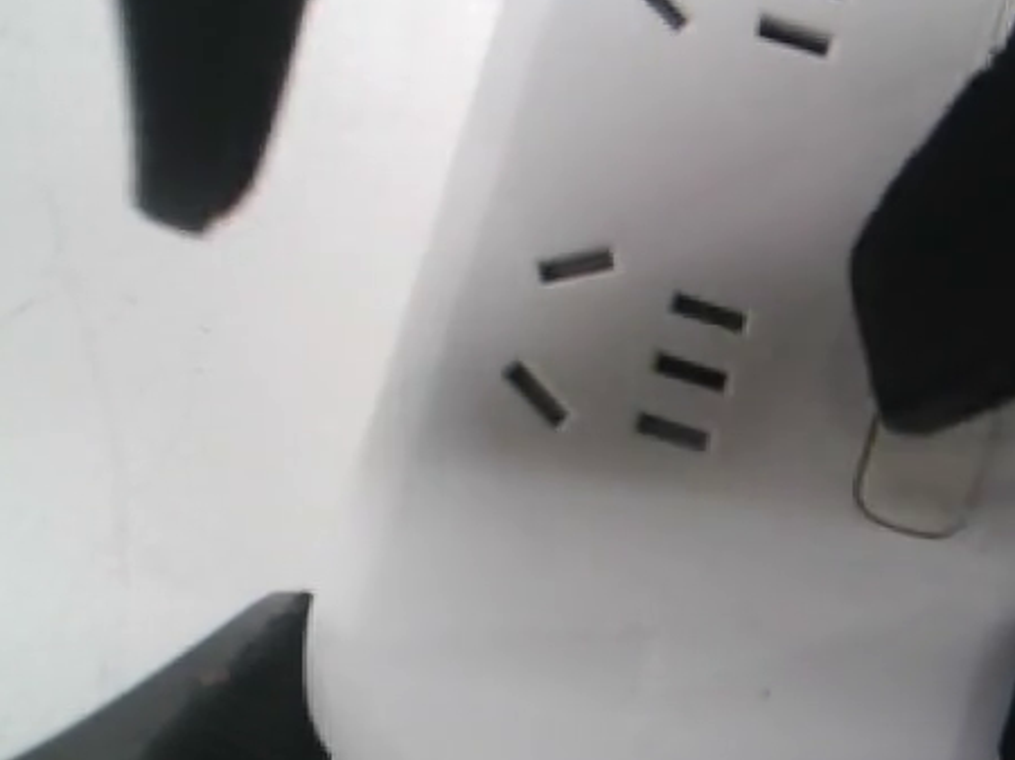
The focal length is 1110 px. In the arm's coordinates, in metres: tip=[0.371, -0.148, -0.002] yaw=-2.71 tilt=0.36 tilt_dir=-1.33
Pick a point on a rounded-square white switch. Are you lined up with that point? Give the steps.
Rounded-square white switch: pixel (916, 481)
Where the gripper would land: (674, 715)
Offset right in the image ≈ 0.022 m
Offset up in the image ≈ 0.026 m
Image right, in the arm's axes = (cos(yaw), sin(yaw)) = (cos(-2.71), sin(-2.71)) = (-0.908, -0.418)
Image up, in the arm's axes = (-sin(yaw), cos(yaw)) = (0.418, -0.908)
Move = offset right × image right + offset up × image up = 0.022 × (-0.908, -0.418) + 0.026 × (0.418, -0.908) = (-0.009, -0.033) m
New position = tip + move = (0.371, -0.148) + (-0.009, -0.033) = (0.362, -0.181) m
Distance to move = √((-0.009)² + (-0.033)²) = 0.034 m
Lined up (within 0.02 m)? 0.034 ≥ 0.02, so no
